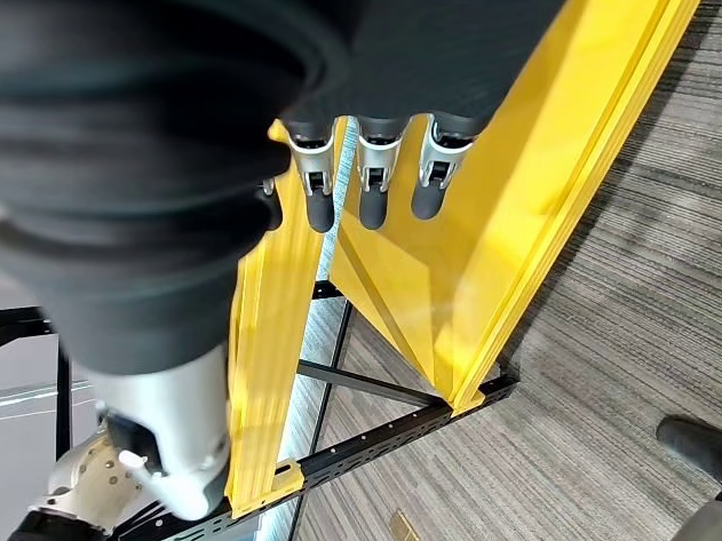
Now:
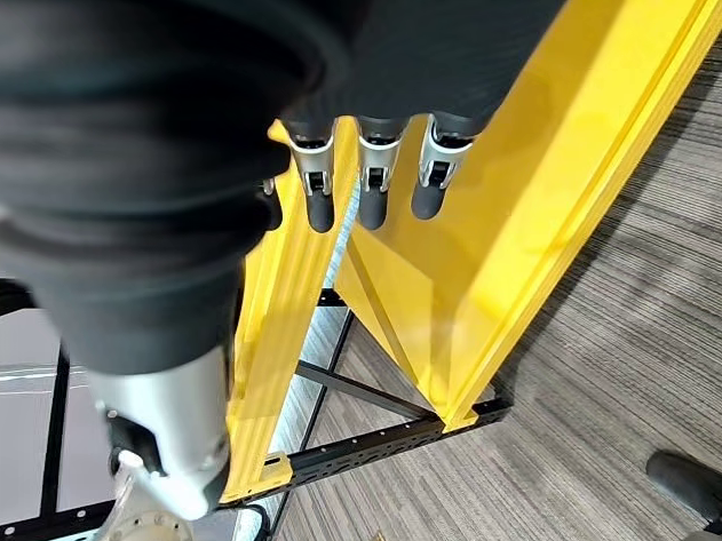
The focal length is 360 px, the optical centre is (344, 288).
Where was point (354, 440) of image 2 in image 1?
[363, 437]
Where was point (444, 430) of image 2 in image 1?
[452, 414]
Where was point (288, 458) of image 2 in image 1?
[299, 463]
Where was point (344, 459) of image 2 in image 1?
[355, 457]
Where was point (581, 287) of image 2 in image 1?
[581, 257]
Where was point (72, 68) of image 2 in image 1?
on the gripper
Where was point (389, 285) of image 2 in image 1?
[384, 272]
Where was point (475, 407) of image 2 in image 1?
[482, 387]
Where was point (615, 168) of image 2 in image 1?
[609, 136]
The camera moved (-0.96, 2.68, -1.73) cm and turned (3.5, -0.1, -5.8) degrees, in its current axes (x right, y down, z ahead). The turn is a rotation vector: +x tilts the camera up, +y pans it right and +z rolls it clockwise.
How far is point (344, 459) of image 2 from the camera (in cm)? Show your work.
Match in image 1: (355, 457)
Lens distortion: small
Corrected for the turn = (355, 457) rotated by (-3.5, 0.1, 5.8) degrees = (337, 485)
Parallax in y = 485 − 459 = 26 px
Pixels from centre = 485 − 288 = 197 px
Depth = (focal length × move down − pixels from centre × move ahead) ÷ parallax = (360 × 2.68 − 197 × (-1.73)) ÷ 26 = (964.8 − (-340.81)) ÷ 26 = 1305.61 ÷ 26 = 50.2 cm
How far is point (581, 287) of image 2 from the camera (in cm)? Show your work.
Match in image 1: (581, 257)
Lens distortion: small
Corrected for the turn = (581, 257) rotated by (-3.5, 0.1, 5.8) degrees = (582, 303)
Parallax in y = 303 − 287 = 16 px
Pixels from centre = 303 − 288 = 15 px
Depth = (focal length × move down − pixels from centre × move ahead) ÷ parallax = (360 × 2.68 − 15 × (-1.73)) ÷ 16 = (964.8 − (-25.95)) ÷ 16 = 990.75 ÷ 16 = 61.9 cm
